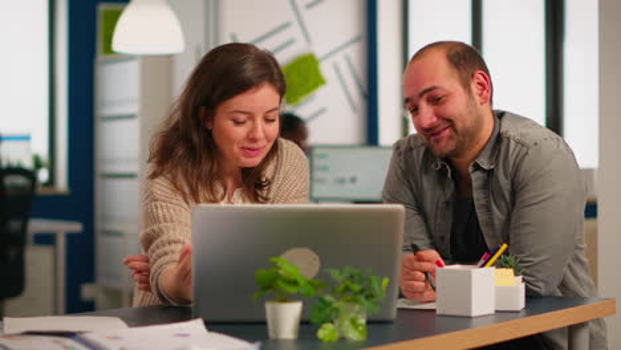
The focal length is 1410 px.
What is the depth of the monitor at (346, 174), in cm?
604.1
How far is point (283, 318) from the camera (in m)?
1.902
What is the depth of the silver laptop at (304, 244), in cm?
198.3
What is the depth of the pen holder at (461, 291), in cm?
211.3
